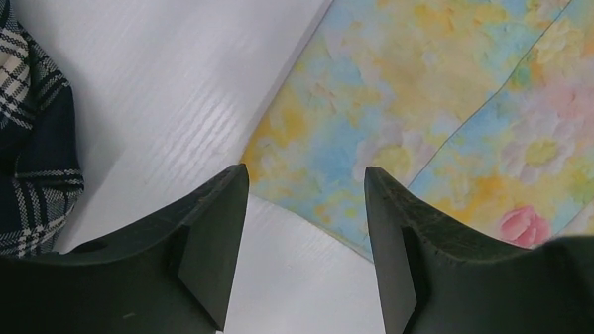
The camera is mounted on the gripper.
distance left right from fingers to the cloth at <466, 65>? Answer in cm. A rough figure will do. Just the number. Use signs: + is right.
9
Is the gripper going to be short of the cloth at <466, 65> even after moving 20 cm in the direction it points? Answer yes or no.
no
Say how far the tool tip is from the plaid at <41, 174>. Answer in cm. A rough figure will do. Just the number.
14
